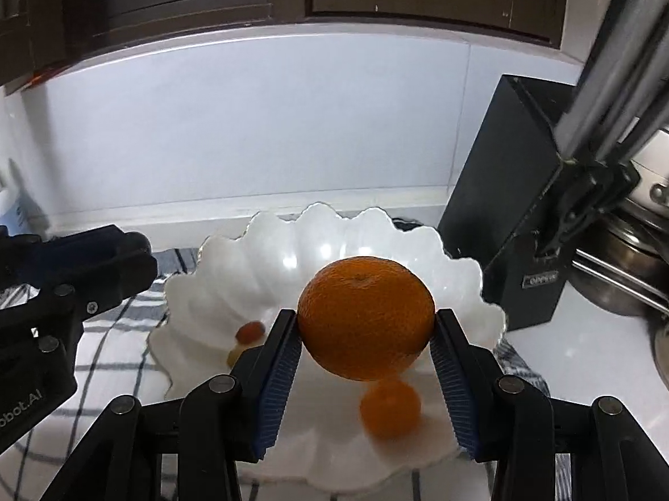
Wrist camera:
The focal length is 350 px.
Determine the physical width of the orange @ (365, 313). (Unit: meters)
Around 0.042 meters

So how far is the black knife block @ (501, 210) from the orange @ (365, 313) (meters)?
Around 0.218 meters

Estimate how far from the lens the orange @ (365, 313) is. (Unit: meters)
Around 0.103 meters

